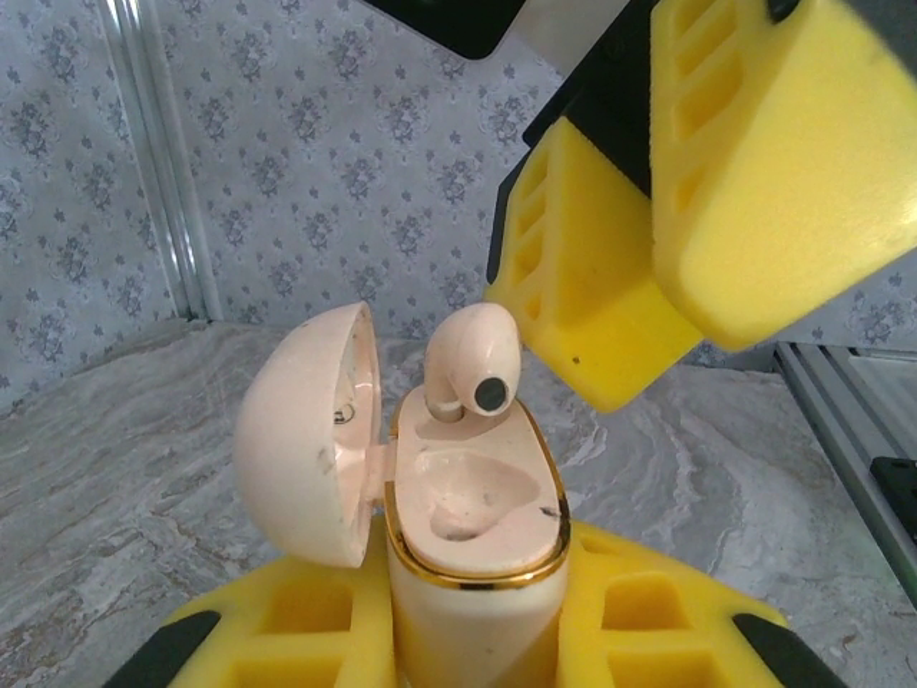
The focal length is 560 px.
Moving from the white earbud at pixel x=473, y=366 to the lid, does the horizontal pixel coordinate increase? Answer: No
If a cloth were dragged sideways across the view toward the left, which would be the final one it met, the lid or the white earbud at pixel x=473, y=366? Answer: The lid
